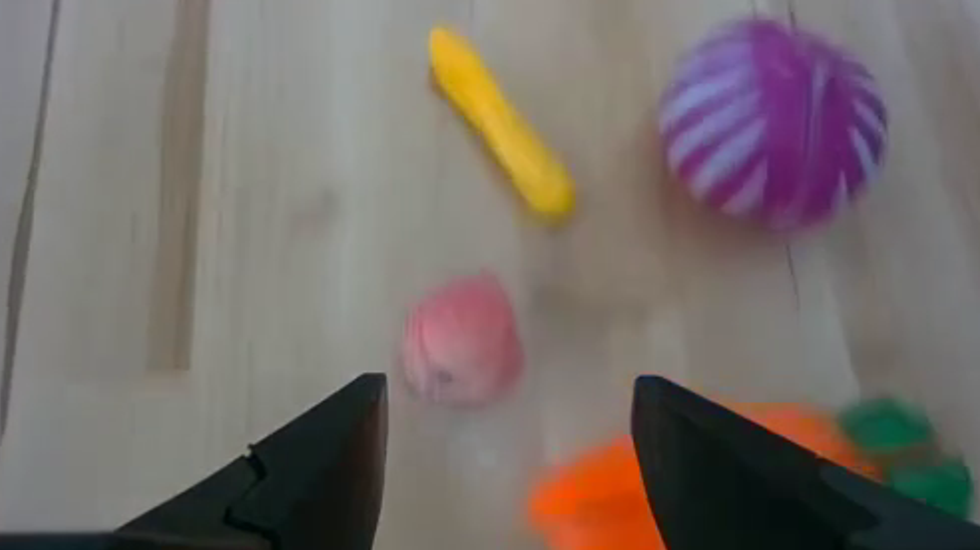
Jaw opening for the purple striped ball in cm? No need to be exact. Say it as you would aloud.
Five centimetres.
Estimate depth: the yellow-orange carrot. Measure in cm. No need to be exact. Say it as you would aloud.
Eighteen centimetres.
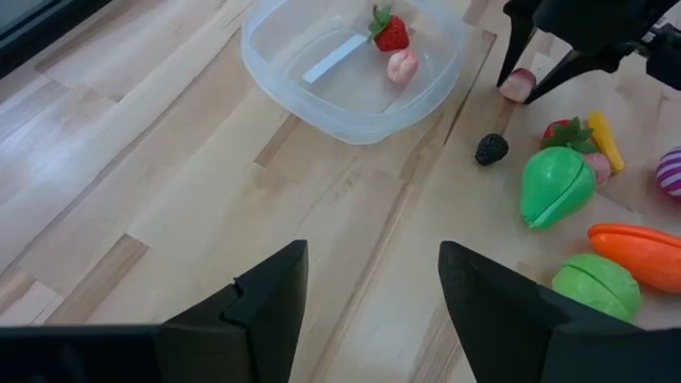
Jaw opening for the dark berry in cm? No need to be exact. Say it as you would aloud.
Three centimetres.
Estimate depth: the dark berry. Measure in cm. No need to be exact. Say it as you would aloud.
Twenty-eight centimetres.
